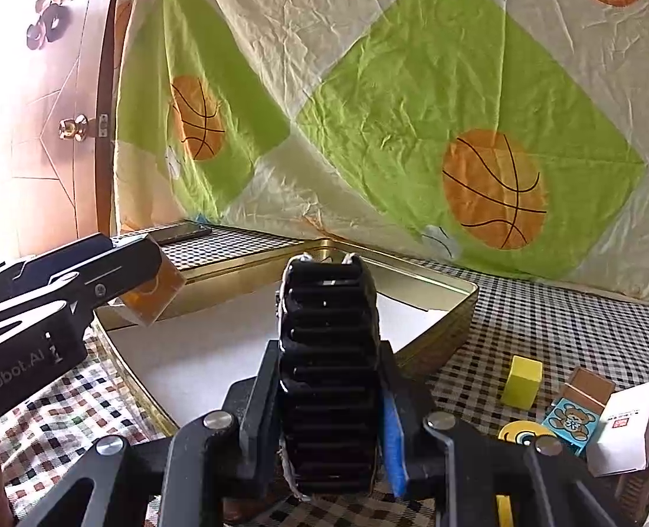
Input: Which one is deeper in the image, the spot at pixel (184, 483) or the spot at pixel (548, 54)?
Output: the spot at pixel (548, 54)
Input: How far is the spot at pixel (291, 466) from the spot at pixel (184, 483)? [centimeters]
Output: approx 4.5 cm
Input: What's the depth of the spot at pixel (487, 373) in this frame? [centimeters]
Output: I'd say 26.9 cm.
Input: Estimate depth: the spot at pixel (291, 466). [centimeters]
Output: The camera is 9.5 cm from the spot at pixel (291, 466).
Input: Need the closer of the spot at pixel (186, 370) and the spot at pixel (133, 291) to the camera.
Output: The spot at pixel (133, 291) is nearer.
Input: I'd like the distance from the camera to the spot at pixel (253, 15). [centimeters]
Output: 50.2 cm or so.
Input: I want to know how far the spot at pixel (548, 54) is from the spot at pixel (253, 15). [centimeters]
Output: I'd say 47.0 cm.
